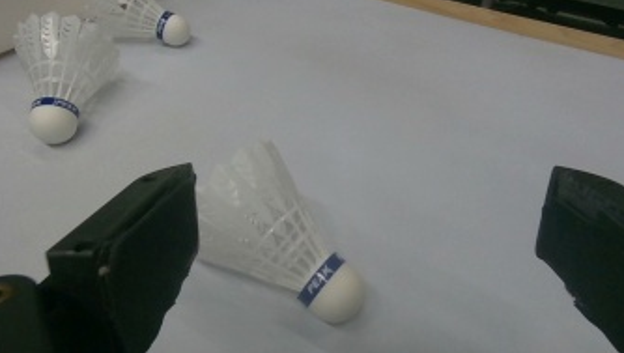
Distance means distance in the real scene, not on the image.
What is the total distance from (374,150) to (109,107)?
190 millimetres

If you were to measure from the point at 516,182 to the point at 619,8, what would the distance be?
1693 mm

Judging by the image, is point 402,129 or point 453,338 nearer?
point 453,338

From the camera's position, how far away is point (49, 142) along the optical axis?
254 mm

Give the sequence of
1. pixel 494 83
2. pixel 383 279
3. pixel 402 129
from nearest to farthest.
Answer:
pixel 383 279 < pixel 402 129 < pixel 494 83

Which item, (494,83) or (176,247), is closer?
(176,247)

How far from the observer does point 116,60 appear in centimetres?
29.8

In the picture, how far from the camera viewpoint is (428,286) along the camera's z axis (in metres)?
0.20

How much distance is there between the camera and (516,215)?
0.745 ft

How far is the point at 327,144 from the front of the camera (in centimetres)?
26.8

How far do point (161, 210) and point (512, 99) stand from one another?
30.2 centimetres

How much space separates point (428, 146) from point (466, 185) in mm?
39

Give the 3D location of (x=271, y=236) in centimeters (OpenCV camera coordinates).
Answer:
(-1.6, 2.4, 16.6)

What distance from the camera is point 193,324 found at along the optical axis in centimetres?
18.2

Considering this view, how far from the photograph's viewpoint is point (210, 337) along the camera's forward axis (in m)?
0.18

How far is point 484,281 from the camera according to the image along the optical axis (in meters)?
0.20

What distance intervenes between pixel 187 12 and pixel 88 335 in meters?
0.40

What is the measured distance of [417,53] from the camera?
35.4cm

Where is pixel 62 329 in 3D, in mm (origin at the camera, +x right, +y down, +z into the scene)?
(-39, 24, 65)

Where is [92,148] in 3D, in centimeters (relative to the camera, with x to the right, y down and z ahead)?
(-13.9, -1.8, 26.2)

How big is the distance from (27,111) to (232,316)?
0.22 meters

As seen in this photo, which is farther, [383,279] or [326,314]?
[383,279]

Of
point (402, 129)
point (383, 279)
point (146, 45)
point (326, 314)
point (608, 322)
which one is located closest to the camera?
point (608, 322)
